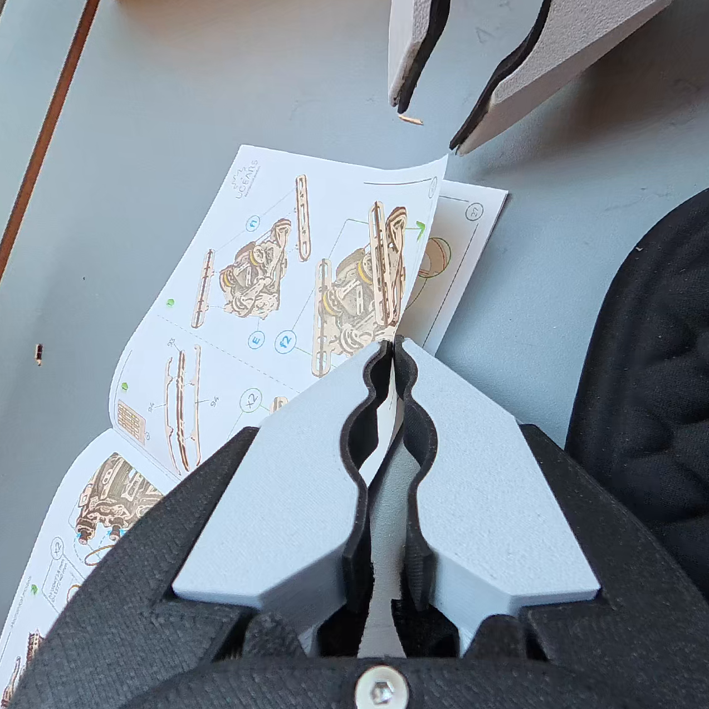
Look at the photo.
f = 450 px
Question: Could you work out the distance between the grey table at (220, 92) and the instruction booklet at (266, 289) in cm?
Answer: About 12.8cm apart.

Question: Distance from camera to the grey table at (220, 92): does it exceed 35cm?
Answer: no

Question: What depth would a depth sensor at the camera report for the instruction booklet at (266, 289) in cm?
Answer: Close to 19.2cm.

